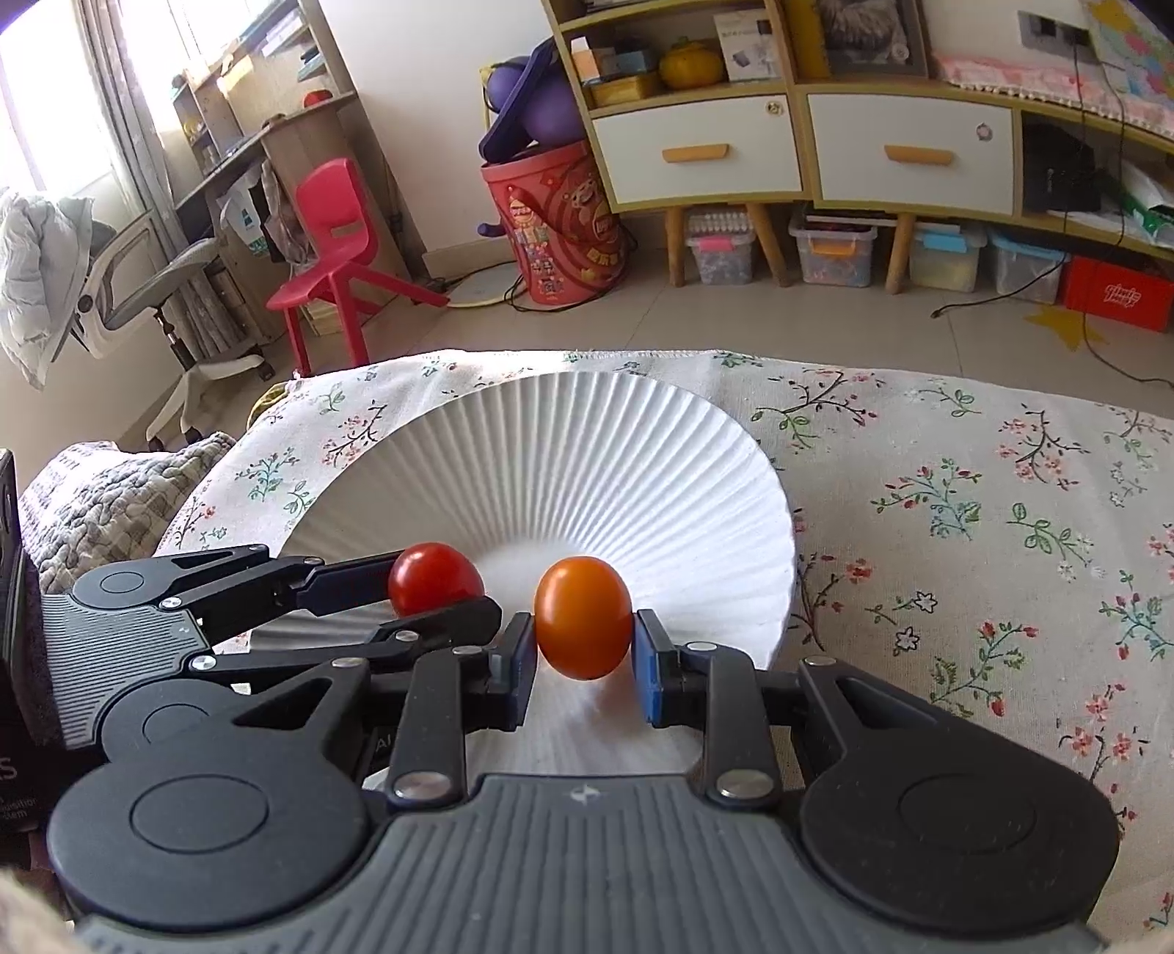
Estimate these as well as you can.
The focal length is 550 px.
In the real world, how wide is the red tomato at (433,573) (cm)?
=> approx. 3.2 centimetres
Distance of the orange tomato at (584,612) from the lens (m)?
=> approx. 0.135 metres
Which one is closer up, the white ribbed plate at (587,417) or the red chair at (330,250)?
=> the white ribbed plate
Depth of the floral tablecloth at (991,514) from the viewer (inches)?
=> approx. 7.2 inches
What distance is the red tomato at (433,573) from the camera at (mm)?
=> approx. 183 millimetres
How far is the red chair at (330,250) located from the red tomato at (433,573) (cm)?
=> approx. 140.7 centimetres
